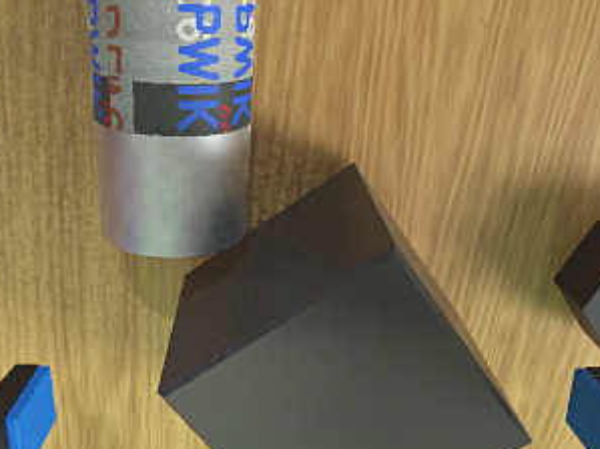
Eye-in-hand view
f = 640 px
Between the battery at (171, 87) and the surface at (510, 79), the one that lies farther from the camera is the surface at (510, 79).
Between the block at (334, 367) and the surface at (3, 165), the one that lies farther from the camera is the surface at (3, 165).
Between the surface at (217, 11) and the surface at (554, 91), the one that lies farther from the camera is the surface at (554, 91).
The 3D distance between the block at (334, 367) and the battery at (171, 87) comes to 6.0cm.
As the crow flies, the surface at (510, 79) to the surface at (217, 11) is 7.5cm.
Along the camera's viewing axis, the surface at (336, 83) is 15.1cm out.
